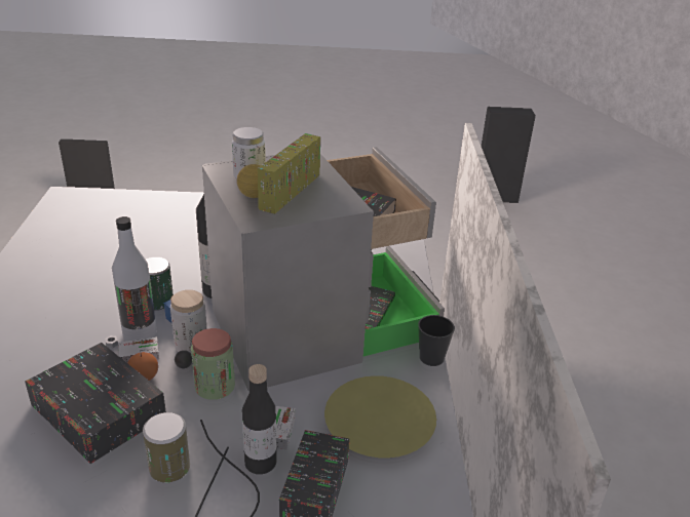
What distance is the can located at x=166, y=447 from the camera at?
A) 28 centimetres
B) 124 centimetres
C) 14 centimetres
D) 59 centimetres
B) 124 centimetres
What distance is the ball located at x=183, y=359 from the camera at?
A) 1367 centimetres
B) 317 centimetres
C) 658 centimetres
D) 152 centimetres
D) 152 centimetres
What distance is point x=389, y=223 from the camera at?
A) 68 centimetres
B) 142 centimetres
B) 142 centimetres
What distance is the box located at x=138, y=347 from the camera at?
A) 157 centimetres
B) 82 centimetres
A) 157 centimetres
What distance is the jar located at x=213, y=363 from the camera at?
A) 141 centimetres
B) 279 centimetres
A) 141 centimetres
What distance is point x=260, y=142 from the camera at?
A) 258 centimetres
B) 142 centimetres
B) 142 centimetres
